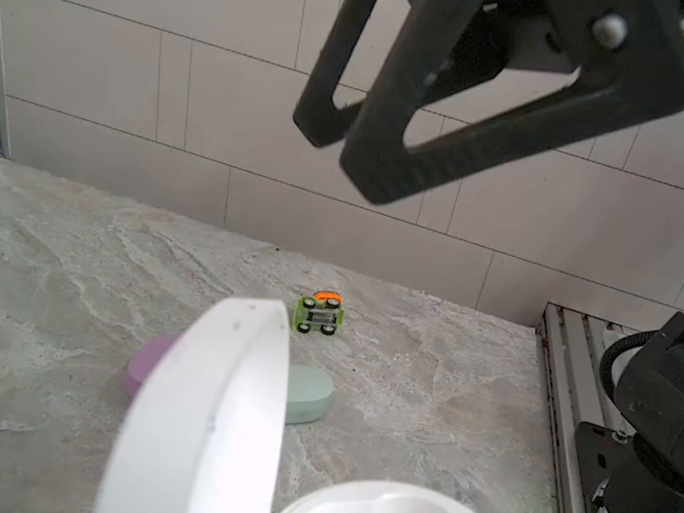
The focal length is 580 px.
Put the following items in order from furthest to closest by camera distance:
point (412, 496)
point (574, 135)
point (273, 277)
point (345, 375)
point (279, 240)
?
point (279, 240) → point (273, 277) → point (345, 375) → point (574, 135) → point (412, 496)

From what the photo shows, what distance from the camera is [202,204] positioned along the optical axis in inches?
30.01

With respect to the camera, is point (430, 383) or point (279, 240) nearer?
point (430, 383)

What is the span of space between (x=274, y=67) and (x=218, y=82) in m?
0.073

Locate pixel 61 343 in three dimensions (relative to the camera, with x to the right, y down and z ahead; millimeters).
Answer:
(-217, 65, 470)

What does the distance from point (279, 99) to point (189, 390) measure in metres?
0.643

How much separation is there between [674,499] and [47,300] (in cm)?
50.1

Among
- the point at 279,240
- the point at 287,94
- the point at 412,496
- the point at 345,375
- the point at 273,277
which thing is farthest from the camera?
the point at 279,240

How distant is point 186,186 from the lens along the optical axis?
2.492 feet

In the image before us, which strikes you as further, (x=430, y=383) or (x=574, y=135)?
(x=430, y=383)

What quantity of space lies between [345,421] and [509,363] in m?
0.203

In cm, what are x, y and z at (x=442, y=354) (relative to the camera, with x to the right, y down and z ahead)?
(9.9, 9.1, 55.2)

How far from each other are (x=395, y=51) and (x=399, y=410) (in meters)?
0.375

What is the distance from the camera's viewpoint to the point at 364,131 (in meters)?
0.142

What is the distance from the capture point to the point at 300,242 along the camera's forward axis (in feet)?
2.449

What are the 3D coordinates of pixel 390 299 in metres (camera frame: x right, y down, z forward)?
(0.054, 0.045, 0.623)

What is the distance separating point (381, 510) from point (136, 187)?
29.69 inches

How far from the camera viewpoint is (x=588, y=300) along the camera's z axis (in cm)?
66.8

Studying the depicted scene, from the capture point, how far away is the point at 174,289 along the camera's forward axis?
563mm

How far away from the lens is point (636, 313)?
2.181ft

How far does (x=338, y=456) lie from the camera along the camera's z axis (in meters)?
0.411

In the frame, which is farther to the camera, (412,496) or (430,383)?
(430,383)

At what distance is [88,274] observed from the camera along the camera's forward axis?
560 mm
